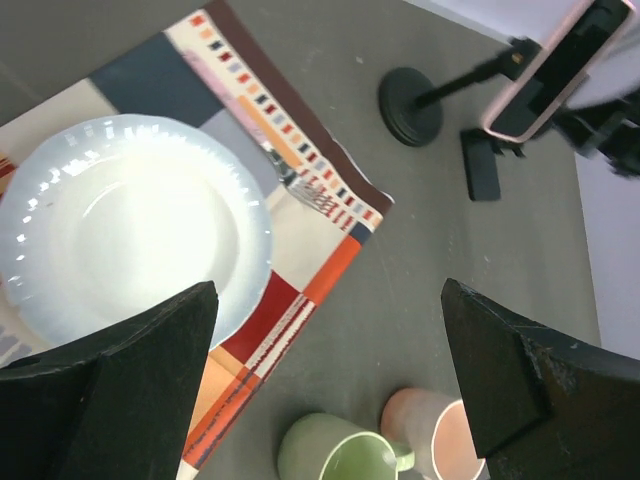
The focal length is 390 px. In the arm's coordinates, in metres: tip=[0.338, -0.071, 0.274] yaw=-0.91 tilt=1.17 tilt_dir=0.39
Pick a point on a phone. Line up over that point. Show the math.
Phone: at (555, 65)
Spot straight below the gripper: (187, 312)
Gap right in the image ≈ 0.281 m
Gap up in the image ≈ 0.233 m
Image right, in the arm's axes = (cos(yaw), sin(yaw)) = (cos(-0.91), sin(-0.91)) = (0.614, -0.790)
Image up, in the arm's axes = (-sin(yaw), cos(yaw)) = (0.790, 0.614)
Move = gap right * image right + gap up * image up = 0.281 * (0.614, -0.790) + 0.233 * (0.790, 0.614) = (0.357, -0.079) m
New position = tip + move = (0.338, -0.071) + (0.357, -0.079) = (0.695, -0.150) m
Length of the move = sqrt(0.357^2 + (-0.079)^2) = 0.366 m
Lined up to begin with (within 0.02 m)? 0.366 >= 0.02, so no
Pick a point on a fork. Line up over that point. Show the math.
Fork: at (295, 184)
Spot straight below the gripper: (187, 312)
Gap right in the image ≈ 0.105 m
Gap up in the image ≈ 0.143 m
Image right, in the arm's axes = (cos(yaw), sin(yaw)) = (cos(-0.91), sin(-0.91)) = (0.614, -0.790)
Image up, in the arm's axes = (-sin(yaw), cos(yaw)) = (0.790, 0.614)
Move = gap right * image right + gap up * image up = 0.105 * (0.614, -0.790) + 0.143 * (0.790, 0.614) = (0.177, 0.005) m
New position = tip + move = (0.338, -0.071) + (0.177, 0.005) = (0.515, -0.066) m
Length of the move = sqrt(0.177^2 + 0.005^2) = 0.177 m
Lined up to begin with (within 0.02 m)? 0.177 >= 0.02, so no
